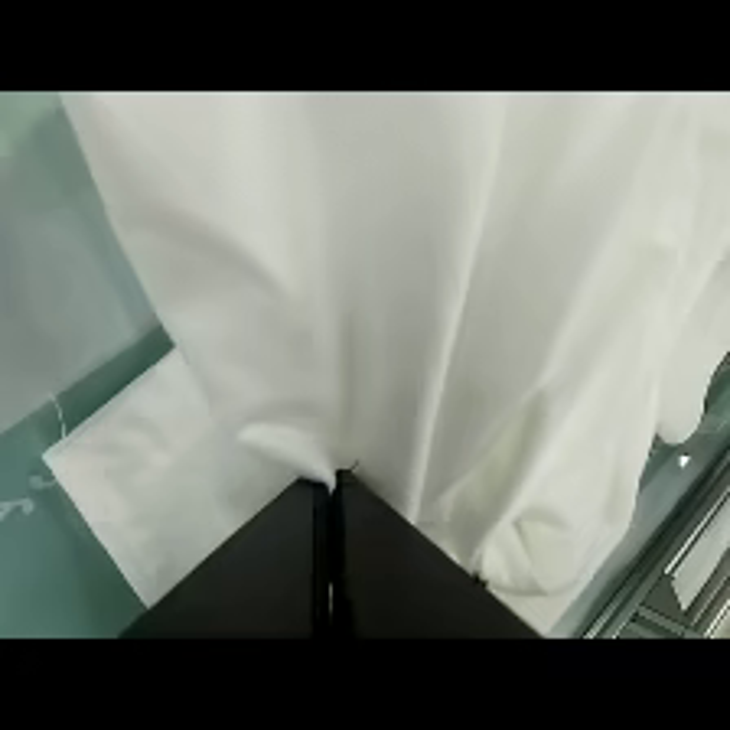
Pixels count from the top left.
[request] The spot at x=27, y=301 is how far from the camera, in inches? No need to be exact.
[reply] 7in
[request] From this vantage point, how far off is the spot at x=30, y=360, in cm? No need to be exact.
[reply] 19cm
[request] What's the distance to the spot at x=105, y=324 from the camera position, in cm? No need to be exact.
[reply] 20cm
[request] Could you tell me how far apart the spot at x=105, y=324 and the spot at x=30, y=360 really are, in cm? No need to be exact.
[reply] 2cm
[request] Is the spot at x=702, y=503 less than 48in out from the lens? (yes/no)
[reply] Yes
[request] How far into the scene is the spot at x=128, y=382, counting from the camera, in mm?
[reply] 206mm
